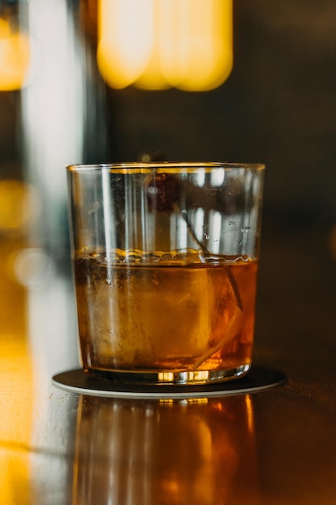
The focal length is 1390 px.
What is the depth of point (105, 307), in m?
0.61
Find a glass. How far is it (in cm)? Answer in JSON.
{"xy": [165, 268], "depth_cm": 59.8}
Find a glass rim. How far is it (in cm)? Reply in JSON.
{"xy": [162, 166], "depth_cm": 59.5}
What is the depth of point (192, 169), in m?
0.60
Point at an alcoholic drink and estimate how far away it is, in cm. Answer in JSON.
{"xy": [165, 311], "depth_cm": 59.5}
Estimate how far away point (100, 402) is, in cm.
57.3
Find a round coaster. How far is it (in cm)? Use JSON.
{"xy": [168, 390], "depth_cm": 58.5}
